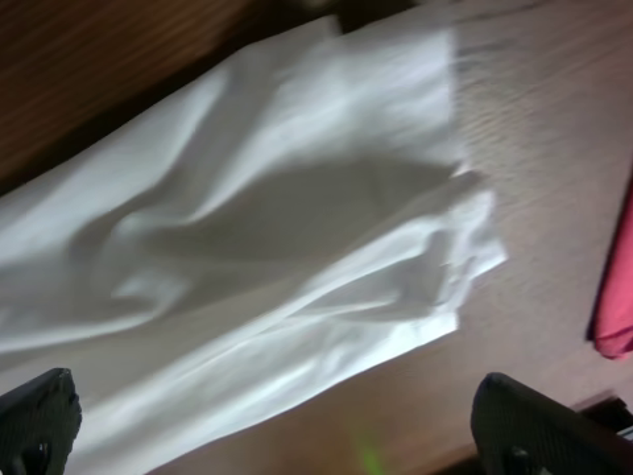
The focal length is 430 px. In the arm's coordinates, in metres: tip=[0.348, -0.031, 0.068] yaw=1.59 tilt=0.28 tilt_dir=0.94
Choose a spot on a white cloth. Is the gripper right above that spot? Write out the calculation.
White cloth: at (251, 248)
Spot straight below the gripper: (231, 223)
Error right in the image ≈ 0.006 m
Error up in the image ≈ -0.009 m
Image right, in the arm's axes = (cos(yaw), sin(yaw)) = (cos(1.59), sin(1.59)) = (-0.019, 1.000)
Image up, in the arm's axes = (-sin(yaw), cos(yaw)) = (-1.000, -0.019)
Move = error right × image right + error up × image up = 0.006 × (-0.019, 1.000) + (-0.009) × (-1.000, -0.019) = (0.009, 0.006) m
New position = tip + move = (0.348, -0.031) + (0.009, 0.006) = (0.357, -0.025) m
Length of the move = √(0.009² + 0.006²) = 0.011 m
Lined up (within 0.02 m)? 0.011 < 0.02, so yes
